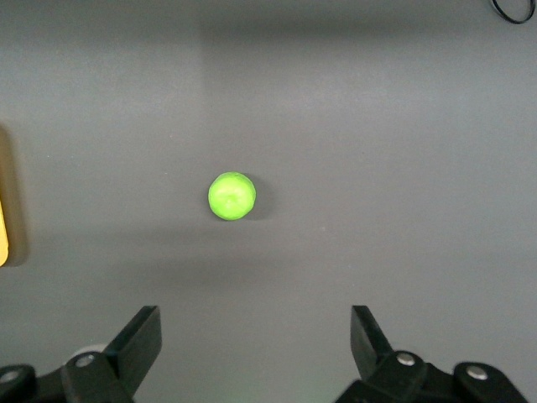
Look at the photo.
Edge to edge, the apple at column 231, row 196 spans 0.077 m.
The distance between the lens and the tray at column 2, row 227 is 0.565 m.
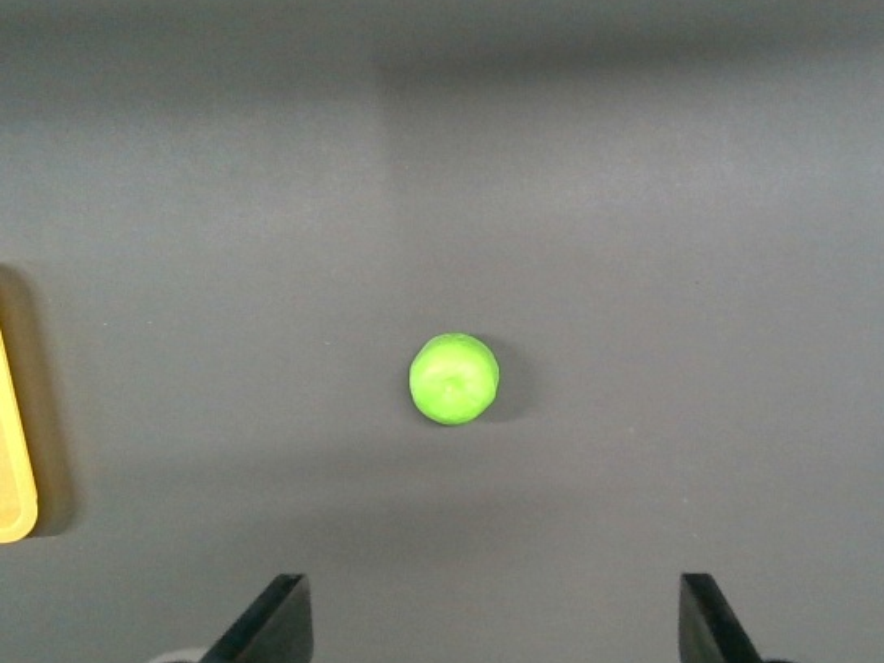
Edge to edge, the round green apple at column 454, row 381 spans 0.078 m.
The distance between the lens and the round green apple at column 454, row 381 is 0.513 m.
